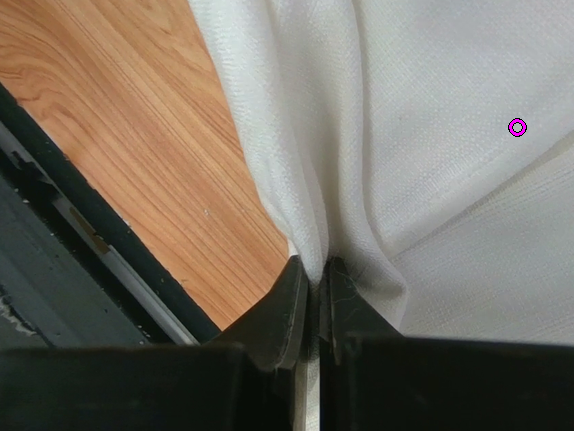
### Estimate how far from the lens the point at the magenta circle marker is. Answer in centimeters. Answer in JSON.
{"answer_cm": 11}

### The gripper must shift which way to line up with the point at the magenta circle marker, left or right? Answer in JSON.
{"answer": "right"}

